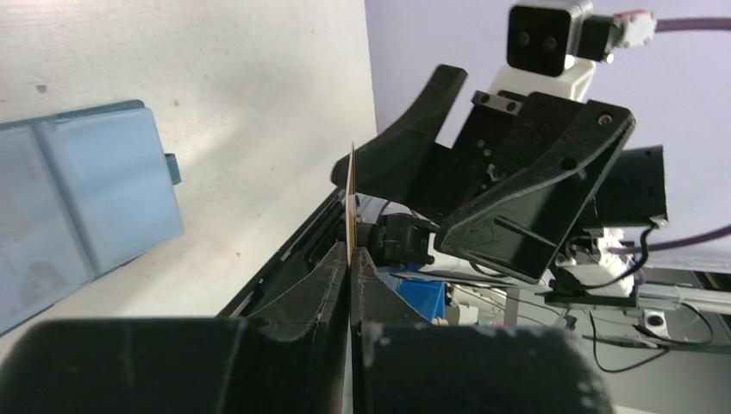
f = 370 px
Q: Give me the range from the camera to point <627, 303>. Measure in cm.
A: 48.0 centimetres.
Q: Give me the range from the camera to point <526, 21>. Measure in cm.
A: 22.7 centimetres.
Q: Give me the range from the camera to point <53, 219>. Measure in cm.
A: 20.8 centimetres.
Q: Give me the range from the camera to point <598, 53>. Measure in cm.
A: 21.6 centimetres.
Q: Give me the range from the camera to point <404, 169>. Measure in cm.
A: 24.6 centimetres.
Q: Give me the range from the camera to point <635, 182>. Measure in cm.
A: 24.7 centimetres.
